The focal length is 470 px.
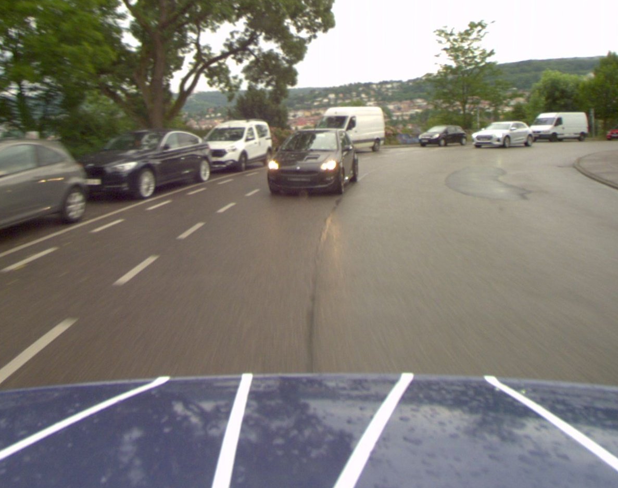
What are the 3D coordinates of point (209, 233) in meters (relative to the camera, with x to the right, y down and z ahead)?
(-1.63, -0.17, 7.54)

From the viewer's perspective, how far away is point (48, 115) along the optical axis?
13.6 metres

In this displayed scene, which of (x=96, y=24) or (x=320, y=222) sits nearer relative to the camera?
(x=320, y=222)

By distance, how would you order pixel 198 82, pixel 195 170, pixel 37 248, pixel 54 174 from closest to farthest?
pixel 37 248 → pixel 54 174 → pixel 195 170 → pixel 198 82

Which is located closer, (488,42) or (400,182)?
(400,182)

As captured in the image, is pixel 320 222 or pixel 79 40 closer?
pixel 320 222

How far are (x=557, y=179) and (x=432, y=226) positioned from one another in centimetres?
780

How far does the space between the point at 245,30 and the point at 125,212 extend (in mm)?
15846

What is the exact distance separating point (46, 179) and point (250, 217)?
3429 millimetres

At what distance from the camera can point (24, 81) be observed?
10914 millimetres

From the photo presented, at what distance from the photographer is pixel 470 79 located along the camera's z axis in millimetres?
44088

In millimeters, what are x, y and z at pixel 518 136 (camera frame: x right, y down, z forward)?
(12697, -6774, 30418)

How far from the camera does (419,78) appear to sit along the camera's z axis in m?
44.7

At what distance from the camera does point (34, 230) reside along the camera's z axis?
7.68 m

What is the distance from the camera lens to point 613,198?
10.8m

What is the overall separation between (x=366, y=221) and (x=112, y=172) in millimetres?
5388

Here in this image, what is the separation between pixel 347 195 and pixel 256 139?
24.8 feet

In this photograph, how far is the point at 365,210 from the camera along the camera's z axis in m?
8.83

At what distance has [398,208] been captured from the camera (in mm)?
9167

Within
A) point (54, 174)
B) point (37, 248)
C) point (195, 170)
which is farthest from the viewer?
point (195, 170)

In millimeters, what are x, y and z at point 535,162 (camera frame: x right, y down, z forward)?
(8310, -3163, 18741)

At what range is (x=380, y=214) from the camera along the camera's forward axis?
8606 millimetres

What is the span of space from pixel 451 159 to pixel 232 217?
43.9ft
